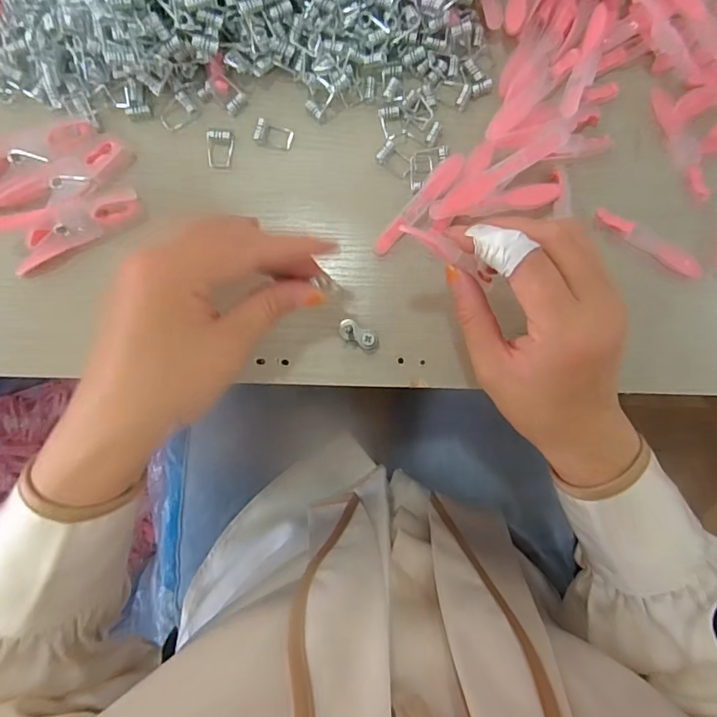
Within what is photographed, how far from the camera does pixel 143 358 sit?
0.722ft

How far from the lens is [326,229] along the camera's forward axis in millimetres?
308

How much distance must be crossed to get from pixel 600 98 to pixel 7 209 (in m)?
0.368

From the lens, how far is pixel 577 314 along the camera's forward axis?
214 millimetres

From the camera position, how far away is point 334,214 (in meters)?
0.309

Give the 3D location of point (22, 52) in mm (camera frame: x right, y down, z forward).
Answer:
(-196, -181, 298)

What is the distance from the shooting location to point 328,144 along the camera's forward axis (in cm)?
30.8

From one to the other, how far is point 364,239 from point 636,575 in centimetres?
24.8

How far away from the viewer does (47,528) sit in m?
0.240

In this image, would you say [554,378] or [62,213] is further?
[62,213]

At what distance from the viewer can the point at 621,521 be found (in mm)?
261

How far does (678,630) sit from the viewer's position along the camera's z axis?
0.882 ft

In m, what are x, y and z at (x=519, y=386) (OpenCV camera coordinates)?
(0.079, 0.013, 0.239)

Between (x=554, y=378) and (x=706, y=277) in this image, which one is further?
(x=706, y=277)

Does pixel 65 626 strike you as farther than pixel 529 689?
Yes

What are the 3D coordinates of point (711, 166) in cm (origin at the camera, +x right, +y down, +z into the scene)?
(22.7, -12.4, 29.8)

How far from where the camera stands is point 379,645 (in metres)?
0.236

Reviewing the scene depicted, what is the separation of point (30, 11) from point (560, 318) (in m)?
0.340

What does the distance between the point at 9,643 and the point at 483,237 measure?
0.976 feet

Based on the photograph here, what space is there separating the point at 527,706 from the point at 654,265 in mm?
254

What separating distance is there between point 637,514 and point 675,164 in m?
0.220
